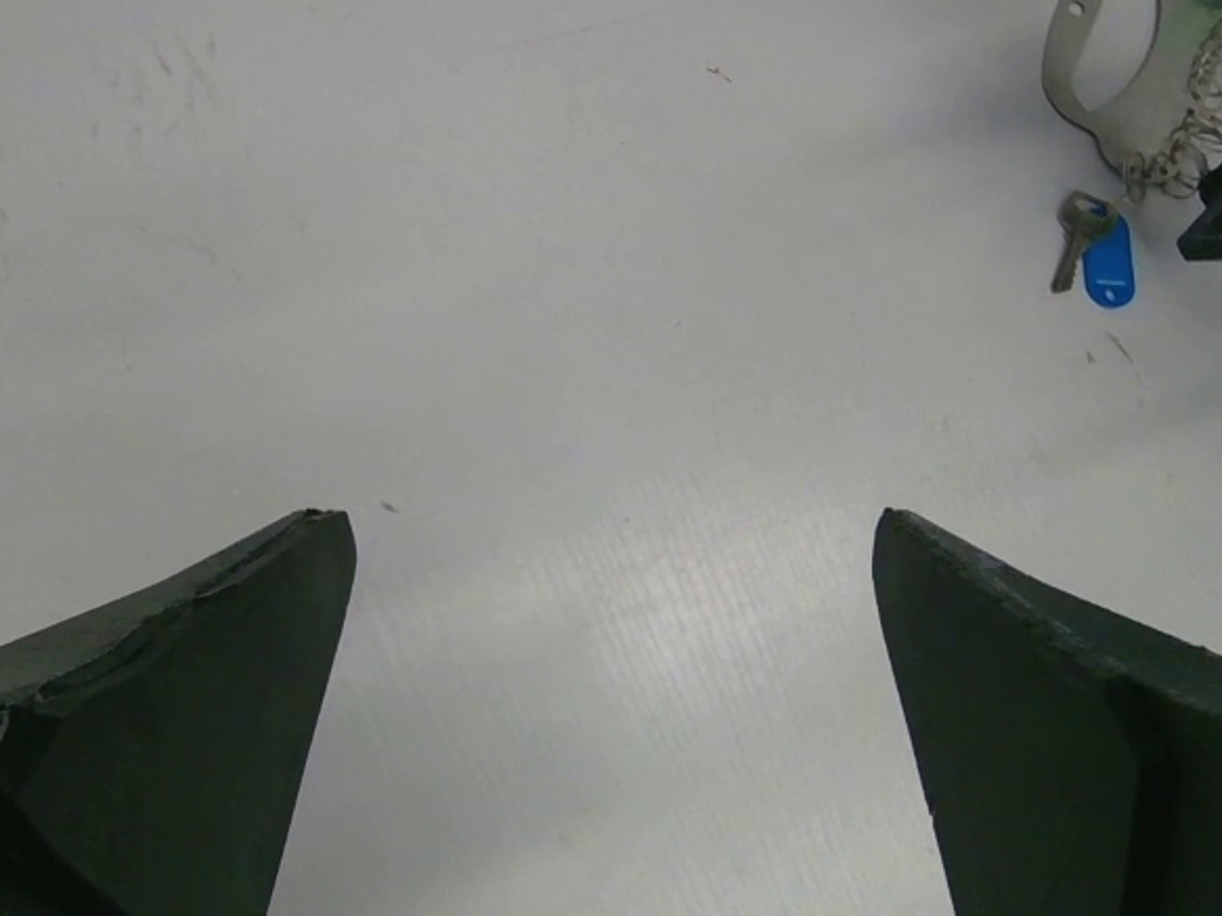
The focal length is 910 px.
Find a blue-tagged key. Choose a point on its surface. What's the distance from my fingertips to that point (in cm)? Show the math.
Where the fingertips would meet: at (606, 532), depth ~ 14.9 cm
Blue-tagged key: at (1105, 265), depth ~ 40.1 cm
Forward = object depth - fingertip depth = 40.1 - 14.9 = 25.2 cm
Right of the fingertips ~ 21.9 cm
Down from the fingertips ~ -8.7 cm
Total distance = sqrt(forward**2 + right**2 + down**2) = sqrt(25.2**2 + 21.9**2 + (-8.7)**2) = 34.5 cm
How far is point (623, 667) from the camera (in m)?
0.337
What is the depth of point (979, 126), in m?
0.412
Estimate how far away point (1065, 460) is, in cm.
37.8
